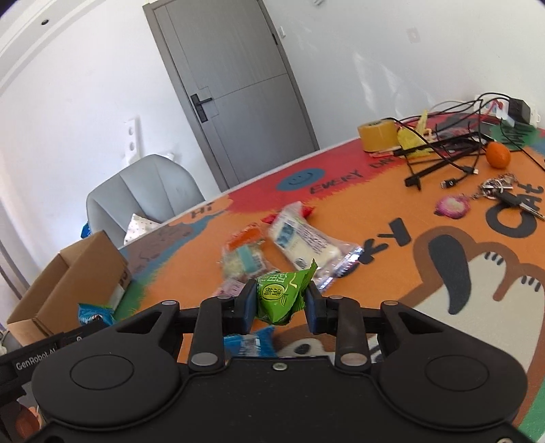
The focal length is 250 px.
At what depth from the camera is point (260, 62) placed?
1645mm

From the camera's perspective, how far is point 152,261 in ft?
1.338

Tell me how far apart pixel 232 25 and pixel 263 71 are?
46.9 centimetres

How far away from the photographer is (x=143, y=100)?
1.537m

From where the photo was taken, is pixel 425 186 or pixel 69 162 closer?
pixel 425 186

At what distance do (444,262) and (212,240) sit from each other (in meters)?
0.324

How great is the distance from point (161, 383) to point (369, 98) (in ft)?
4.051

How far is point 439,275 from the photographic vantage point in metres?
0.183

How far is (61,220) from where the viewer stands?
168.2 cm

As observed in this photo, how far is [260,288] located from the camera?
12.3 cm

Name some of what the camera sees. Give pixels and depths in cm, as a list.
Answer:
- green candy packet (281, 296): 11.8 cm

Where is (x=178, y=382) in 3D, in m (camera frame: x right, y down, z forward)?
(-0.023, 0.036, 0.046)

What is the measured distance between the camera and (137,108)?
1549 millimetres

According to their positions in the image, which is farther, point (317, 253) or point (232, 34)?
point (232, 34)

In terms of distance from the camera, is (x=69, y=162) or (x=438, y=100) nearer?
(x=438, y=100)

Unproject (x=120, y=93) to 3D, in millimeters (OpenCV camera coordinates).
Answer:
(-1210, -993, 1457)

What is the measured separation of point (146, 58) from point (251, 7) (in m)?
0.892

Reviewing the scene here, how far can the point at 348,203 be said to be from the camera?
340 millimetres
